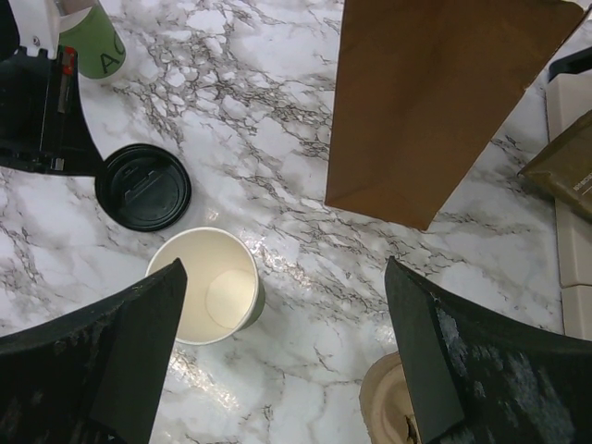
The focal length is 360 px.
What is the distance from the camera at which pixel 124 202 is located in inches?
15.41

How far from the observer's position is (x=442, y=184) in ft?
0.921

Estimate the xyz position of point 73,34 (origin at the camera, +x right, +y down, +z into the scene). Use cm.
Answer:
(-24.3, -20.4, 38.8)

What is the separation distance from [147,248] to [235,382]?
0.563 feet

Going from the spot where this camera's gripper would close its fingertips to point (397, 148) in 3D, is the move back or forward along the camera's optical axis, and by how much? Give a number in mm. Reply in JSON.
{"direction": "forward", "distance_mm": 132}

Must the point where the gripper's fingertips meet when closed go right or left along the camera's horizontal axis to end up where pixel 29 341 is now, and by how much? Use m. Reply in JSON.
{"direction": "left", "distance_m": 0.050}

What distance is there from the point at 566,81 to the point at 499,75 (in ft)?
0.979

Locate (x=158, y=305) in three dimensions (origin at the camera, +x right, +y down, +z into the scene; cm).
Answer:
(-4.7, 2.7, 12.1)

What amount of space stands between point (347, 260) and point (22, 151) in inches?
11.65

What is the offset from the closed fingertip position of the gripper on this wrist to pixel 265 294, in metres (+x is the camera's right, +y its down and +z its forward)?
(-0.027, 0.053, 0.223)

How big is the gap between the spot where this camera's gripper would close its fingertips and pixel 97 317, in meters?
0.074

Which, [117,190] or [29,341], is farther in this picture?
[117,190]

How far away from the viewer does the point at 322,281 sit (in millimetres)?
373

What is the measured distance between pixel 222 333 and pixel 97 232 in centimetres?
19.5

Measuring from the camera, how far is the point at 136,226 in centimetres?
37.9

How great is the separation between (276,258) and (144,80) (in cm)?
29.7

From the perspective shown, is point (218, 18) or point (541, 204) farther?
point (218, 18)

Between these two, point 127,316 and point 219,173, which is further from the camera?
point 219,173

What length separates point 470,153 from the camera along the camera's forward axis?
230 mm

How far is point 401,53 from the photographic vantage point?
0.628 ft

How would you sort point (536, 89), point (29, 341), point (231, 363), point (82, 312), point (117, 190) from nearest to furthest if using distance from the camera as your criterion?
point (29, 341) → point (82, 312) → point (231, 363) → point (117, 190) → point (536, 89)

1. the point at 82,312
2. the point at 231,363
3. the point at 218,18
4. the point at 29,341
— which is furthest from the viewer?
the point at 218,18

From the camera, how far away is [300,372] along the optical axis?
1.144 feet

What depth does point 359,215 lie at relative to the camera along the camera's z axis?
39.1 cm

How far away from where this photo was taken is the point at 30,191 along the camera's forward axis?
43.3cm

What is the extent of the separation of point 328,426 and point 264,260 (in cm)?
17.0

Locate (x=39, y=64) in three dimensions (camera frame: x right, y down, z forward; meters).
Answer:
(-0.192, -0.118, 0.266)
